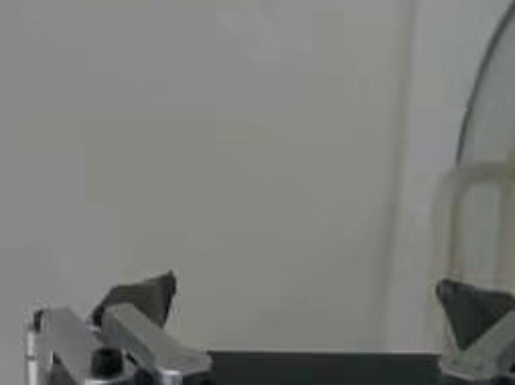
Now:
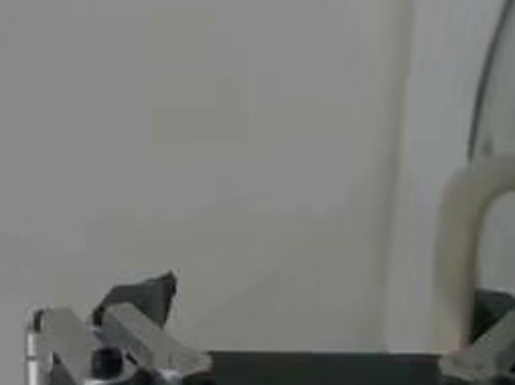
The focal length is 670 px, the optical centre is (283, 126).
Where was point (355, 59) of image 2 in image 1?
[364, 118]
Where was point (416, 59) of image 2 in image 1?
[413, 118]
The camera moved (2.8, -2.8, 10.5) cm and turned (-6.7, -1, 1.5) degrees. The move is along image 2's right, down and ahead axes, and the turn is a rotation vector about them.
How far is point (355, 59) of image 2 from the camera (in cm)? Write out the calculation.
Same point in image 1: (364, 118)
Lens distortion: small
Without the rotation = (364, 118) rotated by (6.7, 1, -1.5) degrees = (375, 37)
Shift in y = 37 − 59 = -22 px
Pixels from centre = 37 − 126 = -89 px
Depth = (focal length × move down − pixels from centre × move ahead) / shift = (670 × (-2.8) − (-89) × 10.5) / (-22) = (-1876 − (-934.5)) / (-22) = -941.5 / (-22) = 42.8 cm
